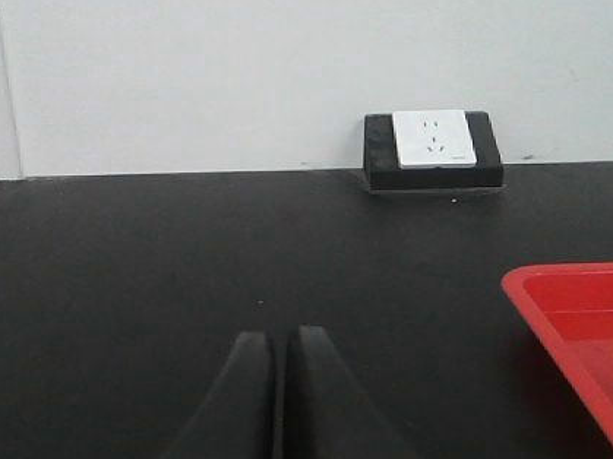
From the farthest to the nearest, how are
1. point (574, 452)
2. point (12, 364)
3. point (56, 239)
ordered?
point (56, 239) > point (12, 364) > point (574, 452)

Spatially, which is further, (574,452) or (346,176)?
(346,176)

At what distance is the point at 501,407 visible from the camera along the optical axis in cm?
43.1

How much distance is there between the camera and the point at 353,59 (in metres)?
0.841

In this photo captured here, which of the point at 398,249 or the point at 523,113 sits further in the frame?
the point at 523,113

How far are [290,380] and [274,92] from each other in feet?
2.520

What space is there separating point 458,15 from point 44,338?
0.576 meters

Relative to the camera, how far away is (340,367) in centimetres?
10.2

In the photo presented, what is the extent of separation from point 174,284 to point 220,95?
1.081 ft

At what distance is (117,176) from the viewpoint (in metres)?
0.872

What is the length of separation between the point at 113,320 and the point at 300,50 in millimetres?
429

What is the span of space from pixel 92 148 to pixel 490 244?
48.7 cm

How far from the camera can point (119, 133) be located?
865 millimetres

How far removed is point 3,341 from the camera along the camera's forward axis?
0.515 metres

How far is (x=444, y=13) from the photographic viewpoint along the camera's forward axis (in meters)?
0.826

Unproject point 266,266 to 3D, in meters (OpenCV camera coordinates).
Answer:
(-0.034, 0.032, 0.627)

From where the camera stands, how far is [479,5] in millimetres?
824

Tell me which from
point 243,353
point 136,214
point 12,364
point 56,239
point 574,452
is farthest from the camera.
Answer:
point 136,214

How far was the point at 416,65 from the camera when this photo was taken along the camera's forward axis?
847 mm

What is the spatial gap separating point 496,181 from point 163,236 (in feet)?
1.218

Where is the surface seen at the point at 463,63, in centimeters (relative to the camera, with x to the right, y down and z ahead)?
(18.3, -19.5, 84.9)

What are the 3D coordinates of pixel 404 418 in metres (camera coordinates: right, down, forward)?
(0.056, 0.108, 0.423)
